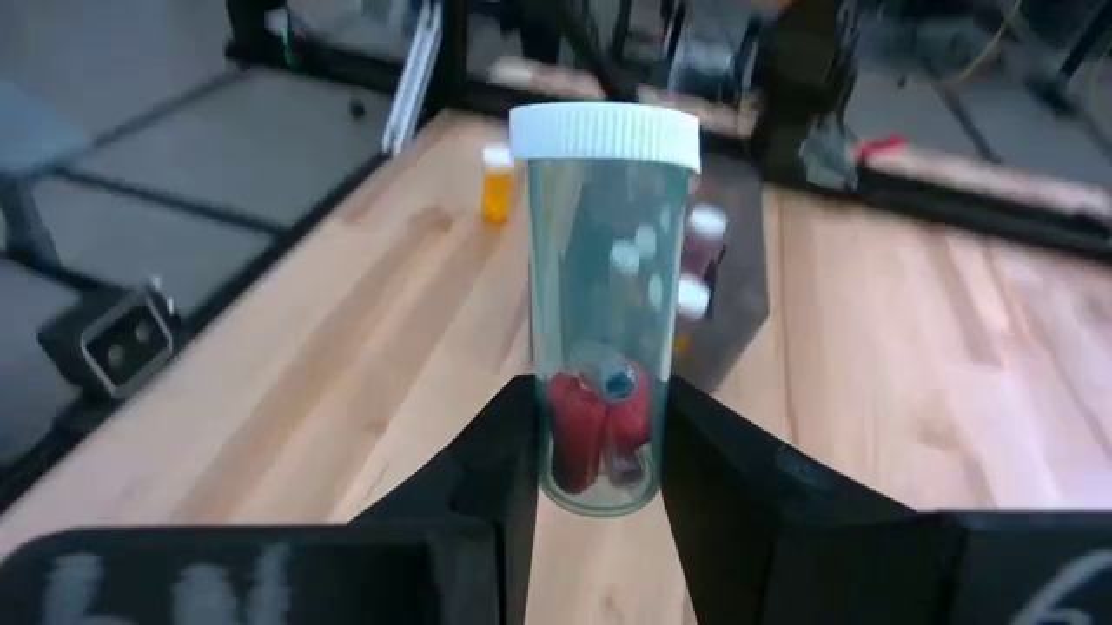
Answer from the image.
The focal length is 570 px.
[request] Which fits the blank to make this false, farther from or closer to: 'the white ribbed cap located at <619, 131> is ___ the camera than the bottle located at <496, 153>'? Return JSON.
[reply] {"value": "farther from"}
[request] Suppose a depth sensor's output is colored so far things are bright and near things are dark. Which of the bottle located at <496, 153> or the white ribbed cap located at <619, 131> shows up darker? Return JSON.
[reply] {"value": "the white ribbed cap"}
